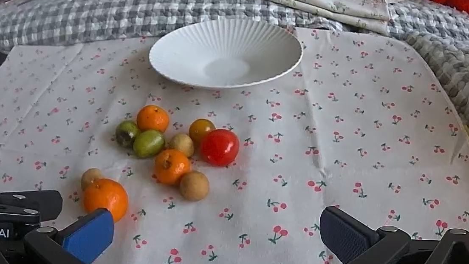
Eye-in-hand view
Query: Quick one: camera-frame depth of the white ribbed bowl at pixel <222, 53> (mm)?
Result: About 487 millimeters from the camera.
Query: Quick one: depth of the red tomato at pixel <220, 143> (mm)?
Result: About 309 millimeters from the camera.
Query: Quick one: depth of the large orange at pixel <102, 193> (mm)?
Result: About 256 millimeters from the camera.
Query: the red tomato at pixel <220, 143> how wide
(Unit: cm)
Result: Just about 3.7 centimeters.
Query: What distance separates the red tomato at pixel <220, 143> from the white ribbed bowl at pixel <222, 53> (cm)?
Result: Straight line: 22.3 centimeters.
